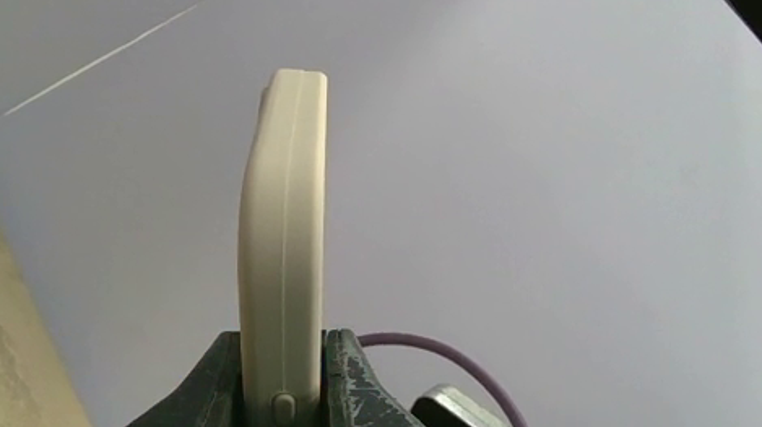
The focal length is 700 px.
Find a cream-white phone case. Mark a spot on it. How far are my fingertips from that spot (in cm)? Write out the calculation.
Where the fingertips would meet: at (292, 344), depth: about 14.8 cm
Cream-white phone case: at (285, 319), depth: about 10.1 cm
Forward = object depth - fingertip depth = 10.1 - 14.8 = -4.7 cm
Right of the fingertips: about 0.1 cm
Down from the fingertips: about -1.2 cm
Distance = sqrt(forward^2 + right^2 + down^2) = sqrt((-4.7)^2 + 0.1^2 + (-1.2)^2) = 4.9 cm
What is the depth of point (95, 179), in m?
0.885
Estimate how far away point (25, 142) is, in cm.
90.6
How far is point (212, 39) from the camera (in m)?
0.922
